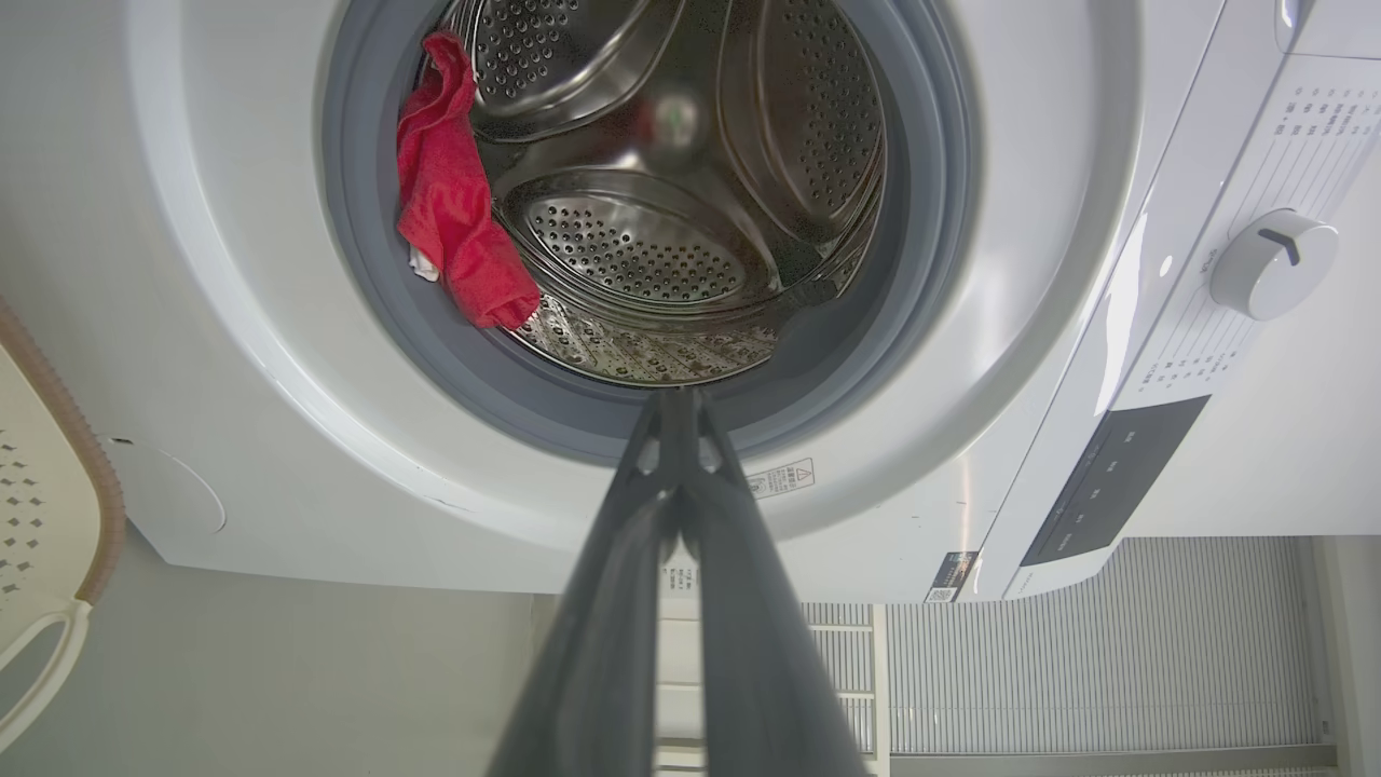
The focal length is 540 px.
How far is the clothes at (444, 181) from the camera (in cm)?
33.2
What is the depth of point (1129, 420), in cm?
34.2
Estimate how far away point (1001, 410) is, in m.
0.328
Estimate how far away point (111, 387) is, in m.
0.351
